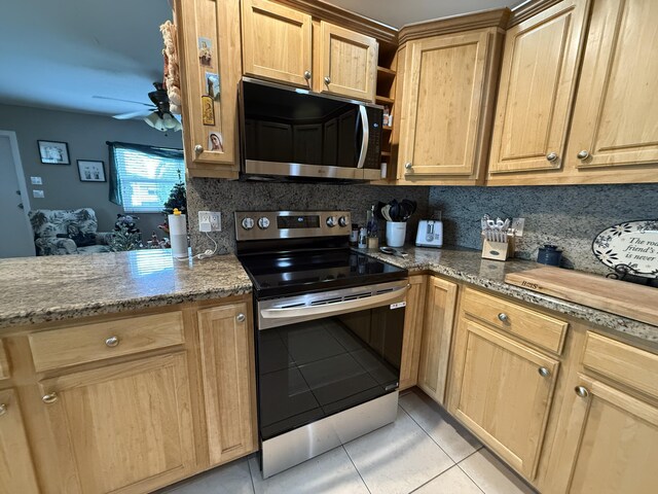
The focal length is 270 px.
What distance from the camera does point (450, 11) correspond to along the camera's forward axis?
143 centimetres

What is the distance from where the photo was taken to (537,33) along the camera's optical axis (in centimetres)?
126

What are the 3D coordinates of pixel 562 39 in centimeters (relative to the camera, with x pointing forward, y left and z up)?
(117, -102, 90)

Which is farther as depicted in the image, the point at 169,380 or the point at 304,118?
the point at 304,118

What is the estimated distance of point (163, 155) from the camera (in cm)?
511

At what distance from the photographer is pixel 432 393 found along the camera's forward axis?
158cm

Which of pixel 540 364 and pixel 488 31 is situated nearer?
pixel 540 364

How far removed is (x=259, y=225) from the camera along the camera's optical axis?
159cm

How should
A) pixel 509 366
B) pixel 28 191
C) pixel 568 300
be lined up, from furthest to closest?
pixel 28 191 → pixel 509 366 → pixel 568 300

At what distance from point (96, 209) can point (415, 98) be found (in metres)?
5.61

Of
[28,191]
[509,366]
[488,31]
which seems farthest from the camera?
[28,191]

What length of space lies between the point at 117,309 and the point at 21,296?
1.07 ft

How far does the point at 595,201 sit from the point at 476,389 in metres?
1.10

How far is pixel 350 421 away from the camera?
1.40 metres

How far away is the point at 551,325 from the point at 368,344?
0.75 m

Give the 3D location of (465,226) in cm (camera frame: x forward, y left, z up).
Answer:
(196, -100, 15)

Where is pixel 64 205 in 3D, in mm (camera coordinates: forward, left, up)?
(4555, 4489, 706)

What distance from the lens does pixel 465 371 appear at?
4.51ft

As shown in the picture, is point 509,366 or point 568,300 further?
point 509,366

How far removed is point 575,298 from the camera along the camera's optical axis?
958 mm

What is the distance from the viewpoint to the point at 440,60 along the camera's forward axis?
4.93 feet

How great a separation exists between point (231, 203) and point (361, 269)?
2.76 feet

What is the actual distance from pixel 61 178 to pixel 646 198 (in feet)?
22.2
